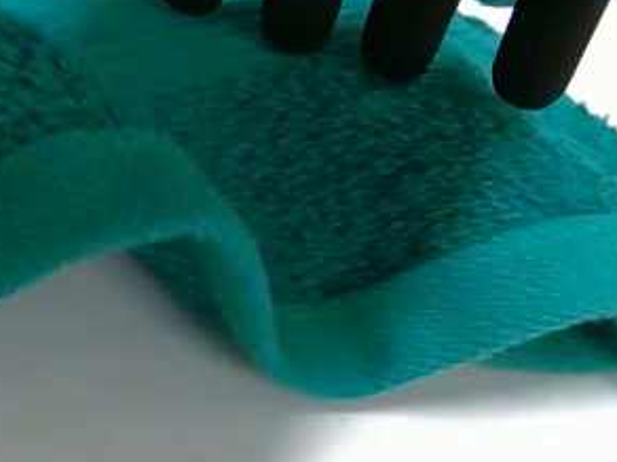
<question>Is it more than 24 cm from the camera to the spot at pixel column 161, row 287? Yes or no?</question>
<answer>no</answer>
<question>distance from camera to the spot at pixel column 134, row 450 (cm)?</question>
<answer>12.3 cm</answer>
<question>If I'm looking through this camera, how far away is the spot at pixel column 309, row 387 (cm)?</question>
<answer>14.4 cm</answer>
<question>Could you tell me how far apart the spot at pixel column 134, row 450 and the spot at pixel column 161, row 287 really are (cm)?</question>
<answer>2.9 cm</answer>
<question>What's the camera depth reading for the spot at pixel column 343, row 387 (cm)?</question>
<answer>14.5 cm</answer>
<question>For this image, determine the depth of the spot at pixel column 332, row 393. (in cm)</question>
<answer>14.5 cm</answer>
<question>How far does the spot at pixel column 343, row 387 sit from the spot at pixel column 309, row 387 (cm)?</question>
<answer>0.6 cm</answer>
